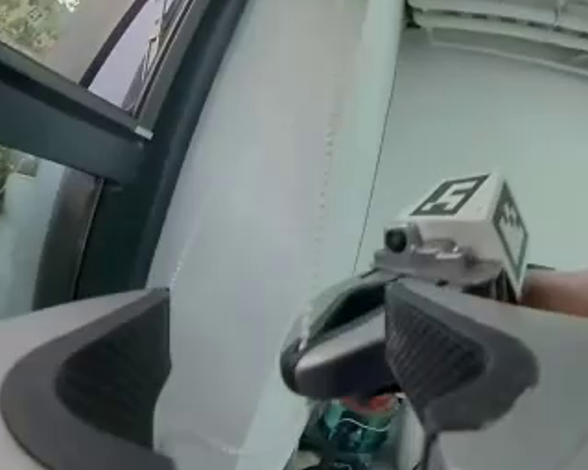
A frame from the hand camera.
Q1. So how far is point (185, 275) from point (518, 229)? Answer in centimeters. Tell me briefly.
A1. As the crow flies, point (185, 275) to point (518, 229) is 39.3 centimeters.

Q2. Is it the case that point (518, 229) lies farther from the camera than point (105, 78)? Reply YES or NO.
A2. NO

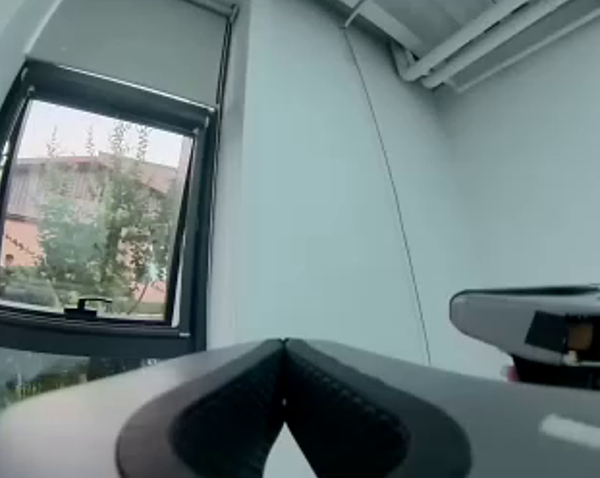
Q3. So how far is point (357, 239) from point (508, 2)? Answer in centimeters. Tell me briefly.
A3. As the crow flies, point (357, 239) to point (508, 2) is 152.4 centimeters.

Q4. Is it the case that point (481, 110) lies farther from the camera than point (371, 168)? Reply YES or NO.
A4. YES

